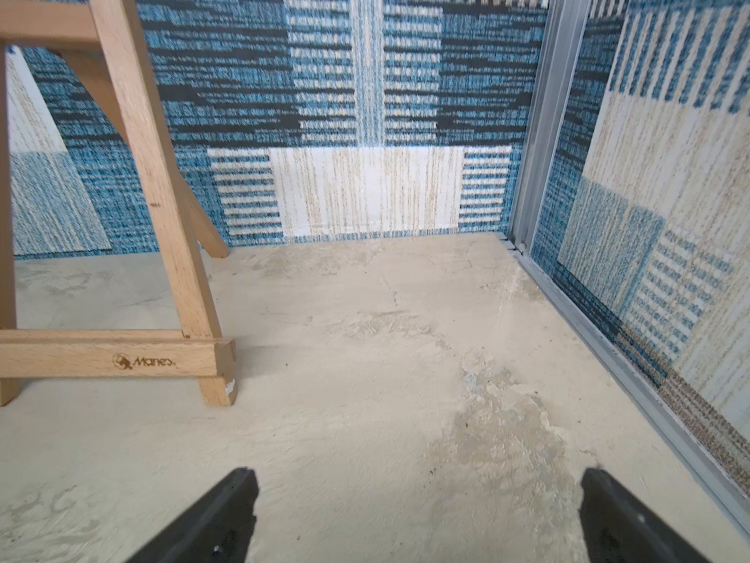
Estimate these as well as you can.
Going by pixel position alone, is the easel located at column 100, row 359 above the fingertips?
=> yes
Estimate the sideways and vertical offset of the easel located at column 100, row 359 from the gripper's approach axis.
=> 7.8 in left / 1.5 in down
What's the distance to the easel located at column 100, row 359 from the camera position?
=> 8.2 in
